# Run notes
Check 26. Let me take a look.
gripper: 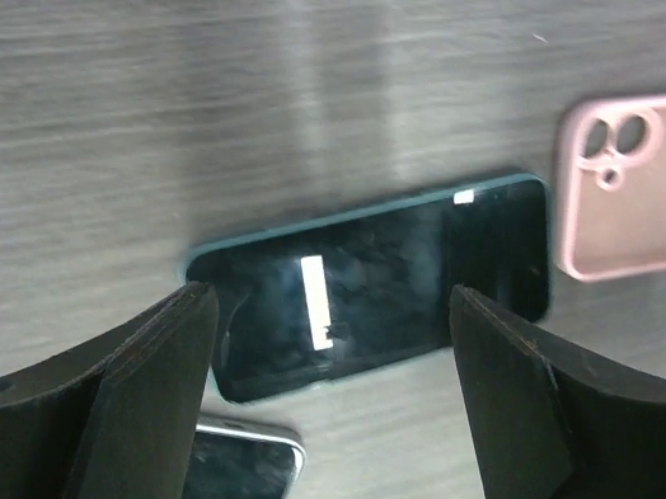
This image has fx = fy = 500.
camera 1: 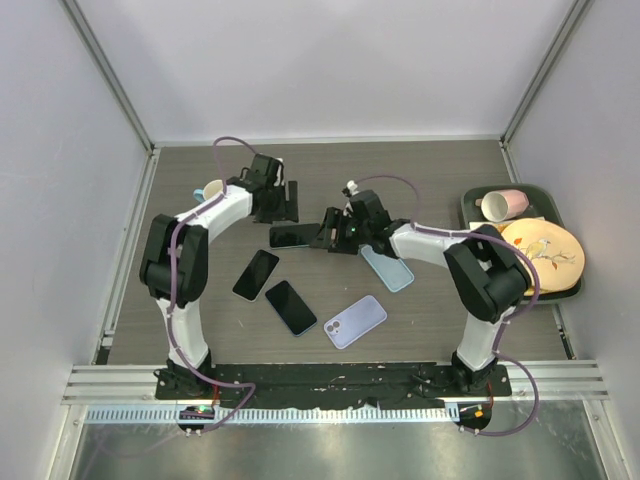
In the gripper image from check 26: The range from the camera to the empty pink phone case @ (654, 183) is two hundred fifteen millimetres.
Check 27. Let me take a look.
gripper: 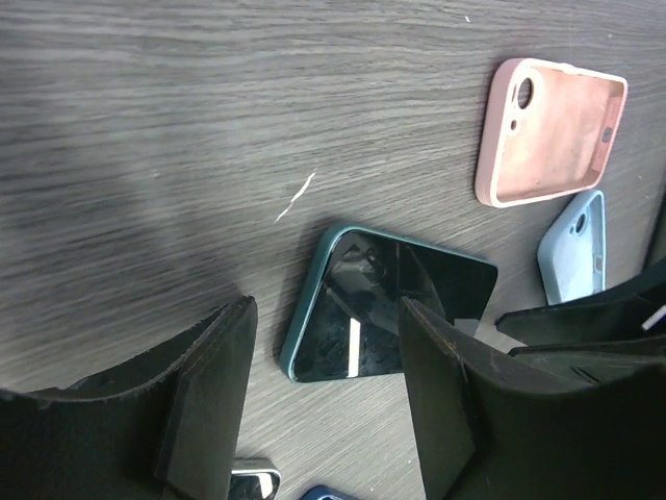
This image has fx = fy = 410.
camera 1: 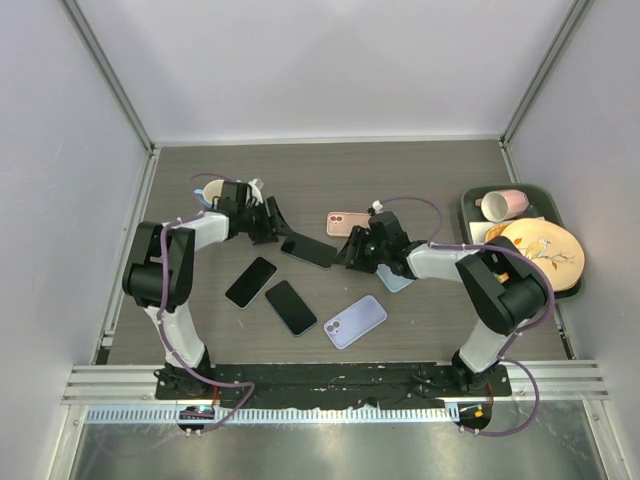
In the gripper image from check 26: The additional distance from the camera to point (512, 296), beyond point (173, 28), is fifty-six millimetres.
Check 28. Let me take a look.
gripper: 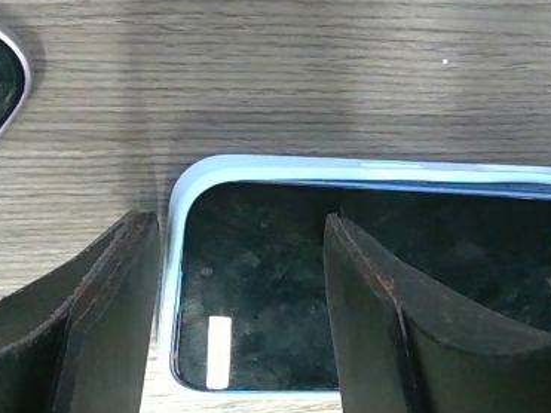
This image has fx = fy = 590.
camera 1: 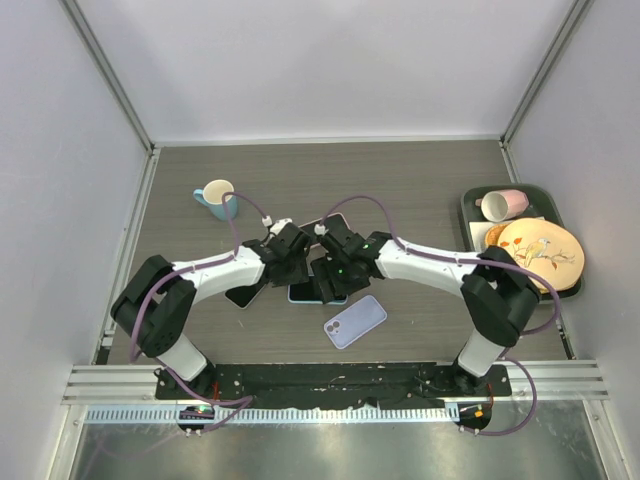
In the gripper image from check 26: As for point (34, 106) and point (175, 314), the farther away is point (34, 106).
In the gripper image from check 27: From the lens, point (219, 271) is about one hundred forty-two millimetres away.
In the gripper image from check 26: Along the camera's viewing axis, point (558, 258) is two hundred twenty-one millimetres out.
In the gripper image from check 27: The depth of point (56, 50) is ninety-seven millimetres.
